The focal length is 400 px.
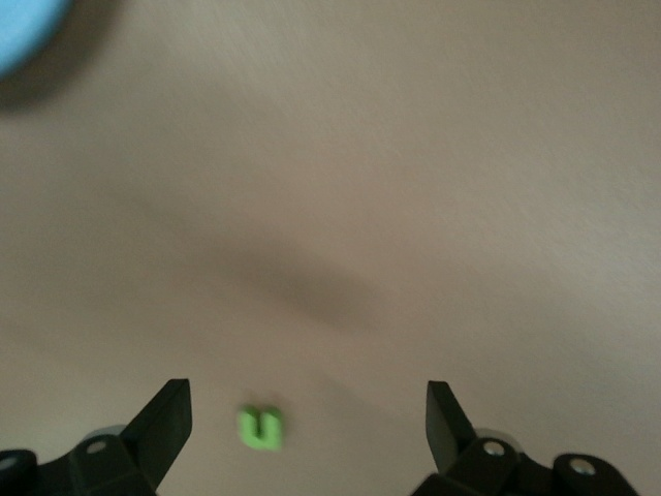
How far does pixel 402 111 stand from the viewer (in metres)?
0.20

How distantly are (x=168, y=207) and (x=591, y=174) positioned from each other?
0.725 feet

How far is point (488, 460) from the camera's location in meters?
0.10

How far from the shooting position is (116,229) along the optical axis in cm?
23.1

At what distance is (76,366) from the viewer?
0.830ft

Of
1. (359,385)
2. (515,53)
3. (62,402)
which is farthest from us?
(62,402)

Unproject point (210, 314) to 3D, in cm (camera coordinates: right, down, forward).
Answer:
(-7.3, 3.7, 23.5)

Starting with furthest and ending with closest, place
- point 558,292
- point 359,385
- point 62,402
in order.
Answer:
point 62,402 → point 359,385 → point 558,292

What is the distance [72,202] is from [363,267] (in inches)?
6.77

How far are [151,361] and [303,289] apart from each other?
108 mm

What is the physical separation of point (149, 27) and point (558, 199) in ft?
0.74

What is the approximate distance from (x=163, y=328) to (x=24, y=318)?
0.10 metres

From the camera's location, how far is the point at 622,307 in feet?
0.67

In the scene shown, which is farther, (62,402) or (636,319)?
(62,402)

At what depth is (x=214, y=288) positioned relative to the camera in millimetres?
231

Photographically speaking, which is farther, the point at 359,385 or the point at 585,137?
the point at 359,385

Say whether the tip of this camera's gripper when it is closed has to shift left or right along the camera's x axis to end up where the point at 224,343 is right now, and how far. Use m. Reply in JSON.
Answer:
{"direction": "left", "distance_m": 0.054}

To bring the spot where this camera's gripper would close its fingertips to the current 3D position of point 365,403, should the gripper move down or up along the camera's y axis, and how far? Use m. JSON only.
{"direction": "down", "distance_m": 0.026}

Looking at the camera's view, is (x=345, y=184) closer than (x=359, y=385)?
Yes

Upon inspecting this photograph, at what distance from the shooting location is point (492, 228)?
0.673 ft

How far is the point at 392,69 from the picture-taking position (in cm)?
19.6

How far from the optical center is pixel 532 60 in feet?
0.61

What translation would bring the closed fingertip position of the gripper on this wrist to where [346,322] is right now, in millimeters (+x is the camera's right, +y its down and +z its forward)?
(17, -23, 61)

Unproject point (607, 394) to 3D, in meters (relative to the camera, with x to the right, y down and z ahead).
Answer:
(0.149, 0.077, 0.215)

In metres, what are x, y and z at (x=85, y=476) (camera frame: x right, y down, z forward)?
(-0.057, 0.052, 0.092)

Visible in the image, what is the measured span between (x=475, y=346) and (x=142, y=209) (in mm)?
202

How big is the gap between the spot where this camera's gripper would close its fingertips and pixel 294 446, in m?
0.10
